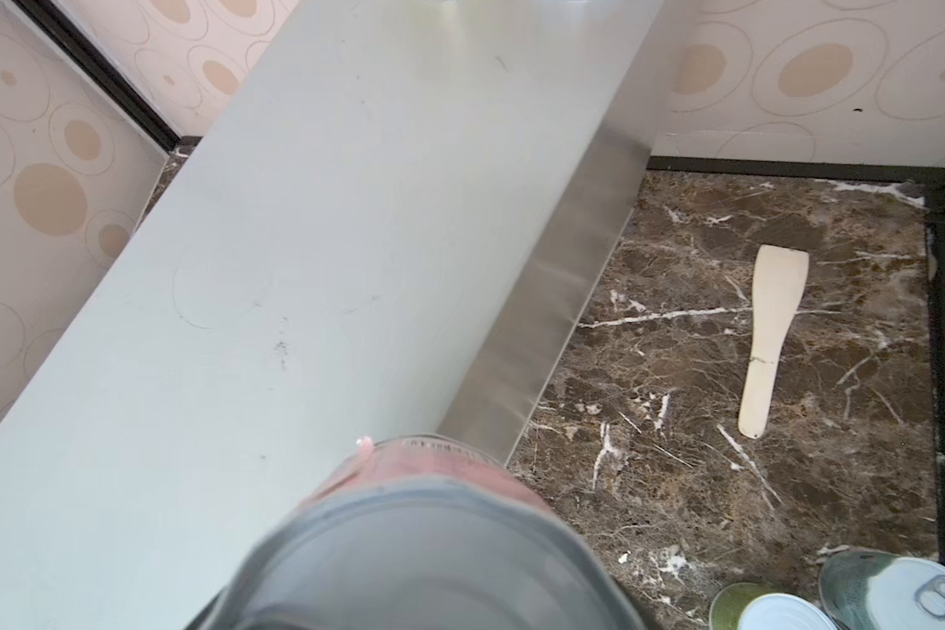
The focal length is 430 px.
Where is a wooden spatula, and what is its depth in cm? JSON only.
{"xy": [778, 282], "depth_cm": 48.1}
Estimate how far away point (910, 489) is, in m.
0.402
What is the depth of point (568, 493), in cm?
47.1
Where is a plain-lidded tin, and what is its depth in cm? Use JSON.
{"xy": [909, 609], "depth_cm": 33.4}
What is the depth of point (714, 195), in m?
0.532
